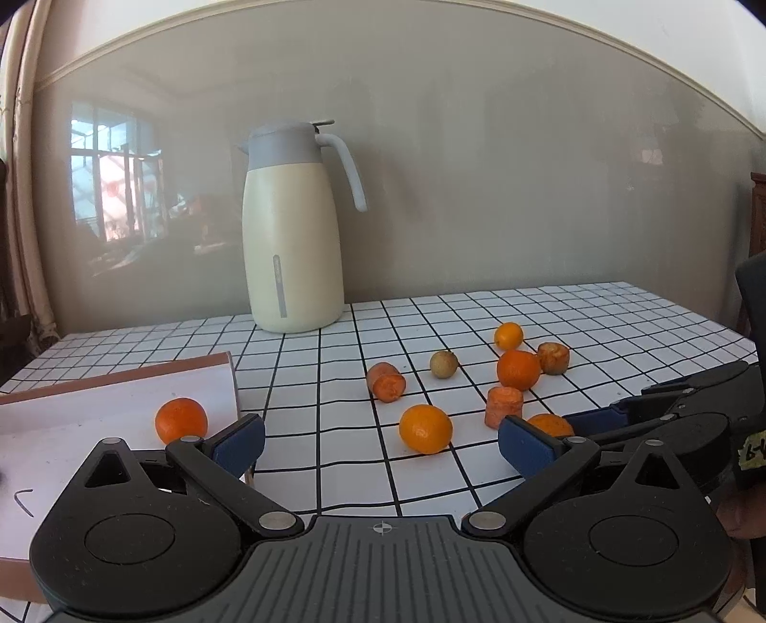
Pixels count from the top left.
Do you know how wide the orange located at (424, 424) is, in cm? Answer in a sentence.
The orange located at (424, 424) is approximately 3.7 centimetres in width.
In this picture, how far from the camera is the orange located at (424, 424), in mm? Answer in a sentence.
The orange located at (424, 424) has a depth from the camera of 229 millimetres.
